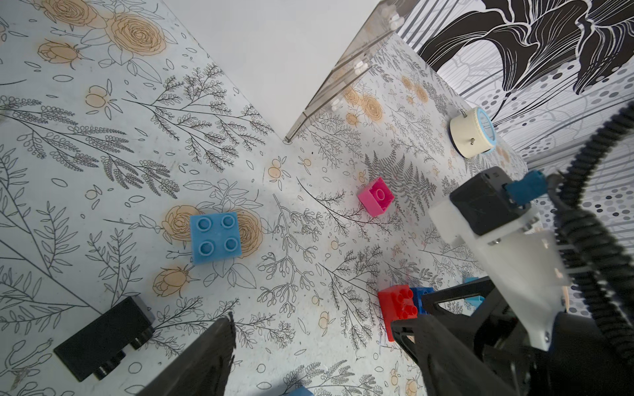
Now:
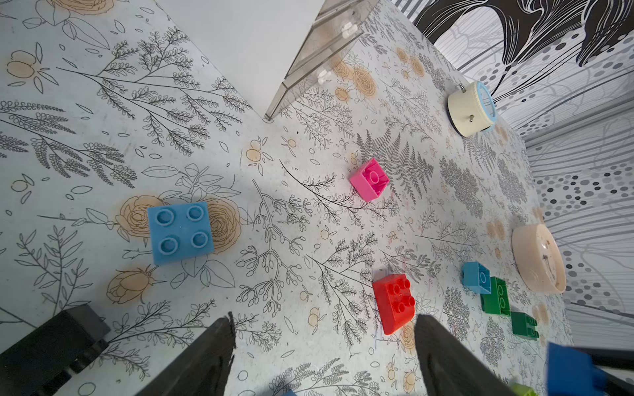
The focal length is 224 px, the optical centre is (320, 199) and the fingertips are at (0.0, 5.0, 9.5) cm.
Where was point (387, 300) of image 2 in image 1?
[391, 308]
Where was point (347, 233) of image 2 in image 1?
[354, 245]
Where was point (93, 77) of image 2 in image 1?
[148, 106]
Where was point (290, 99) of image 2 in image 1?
[306, 124]
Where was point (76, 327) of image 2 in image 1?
[130, 314]
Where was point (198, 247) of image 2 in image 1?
[229, 251]
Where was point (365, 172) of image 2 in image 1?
[372, 190]
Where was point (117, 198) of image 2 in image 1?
[163, 207]
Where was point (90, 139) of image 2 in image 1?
[145, 157]
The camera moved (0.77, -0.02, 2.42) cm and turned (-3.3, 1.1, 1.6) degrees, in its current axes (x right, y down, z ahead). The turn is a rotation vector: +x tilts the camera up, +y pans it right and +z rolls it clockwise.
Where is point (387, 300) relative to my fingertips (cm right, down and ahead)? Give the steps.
Same point in image 1: (391, 308)
Lens distortion: small
Without the rotation = (391, 308) rotated by (3.3, -1.1, -1.6) degrees = (387, 290)
Parallax in y = 290 − 300 = -10 px
Pixels from centre = 290 − 199 = 91 px
Depth = (focal length × move down − pixels from centre × move ahead) / parallax = (224 × (-0.02) − 91 × 2.42) / (-10) = (-4.48 − 220.22) / (-10) = -224.7 / (-10) = 22.5 cm
Right of the camera ≈ 6.7 cm
Down from the camera ≈ 9.5 cm
Offset = (right, down, depth) − fingertips = (6.7, 9.5, 22.5) − (0.0, 5.0, 9.5) = (6.7, 4.5, 13.0) cm
Between the fingers? no
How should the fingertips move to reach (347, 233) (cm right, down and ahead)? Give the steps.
Same point in image 1: (354, 245)
Lens distortion: small
Without the rotation = (354, 245) rotated by (3.3, -1.1, -1.6) degrees = (350, 231)
Parallax in x = 350 − 347 = 3 px, too small to triangulate
Estimated depth ≈ 23.0 cm
Right of the camera ≈ 2.7 cm
Down from the camera ≈ 3.3 cm
Offset = (right, down, depth) − fingertips = (2.7, 3.3, 23.0) − (0.0, 5.0, 9.5) = (2.7, -1.7, 13.5) cm
Between the fingers? no
